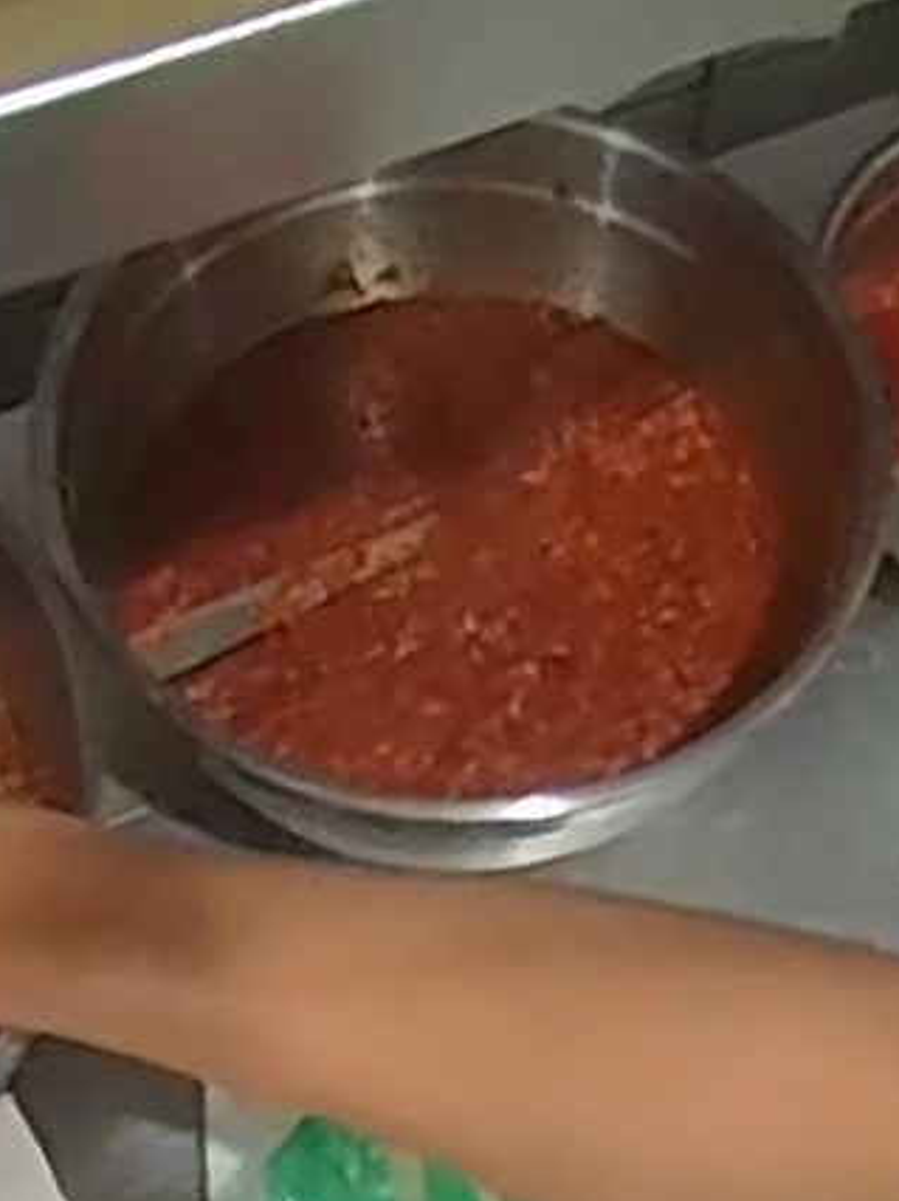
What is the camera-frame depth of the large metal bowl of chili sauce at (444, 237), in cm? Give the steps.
Edge pixels: (31, 480), (890, 480)
Physical size across the line of sight ≈ 28.4 cm
Apparent size = 890 - 31 = 859 px
Focal length ≈ 2140 px
Distance = focal length × physical size / apparent size = 2140 × 28.4 / 859 = 70.8 cm
